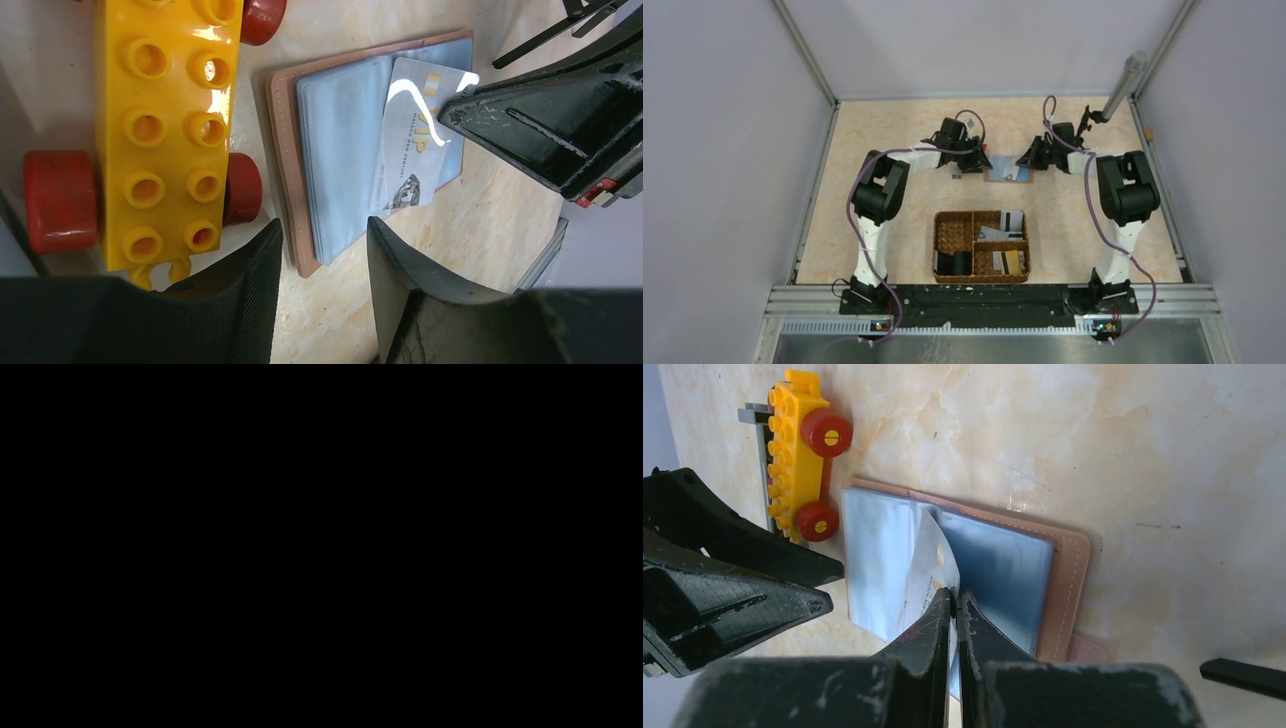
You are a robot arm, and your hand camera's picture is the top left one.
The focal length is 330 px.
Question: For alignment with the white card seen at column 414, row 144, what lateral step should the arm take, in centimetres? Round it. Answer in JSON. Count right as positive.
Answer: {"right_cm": 5}

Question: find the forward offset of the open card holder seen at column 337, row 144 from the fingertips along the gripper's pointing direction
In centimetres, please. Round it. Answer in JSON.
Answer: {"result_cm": 3}

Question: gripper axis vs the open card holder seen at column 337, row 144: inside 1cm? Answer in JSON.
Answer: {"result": false}

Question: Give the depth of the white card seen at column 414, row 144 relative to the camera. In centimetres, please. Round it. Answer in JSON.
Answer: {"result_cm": 19}

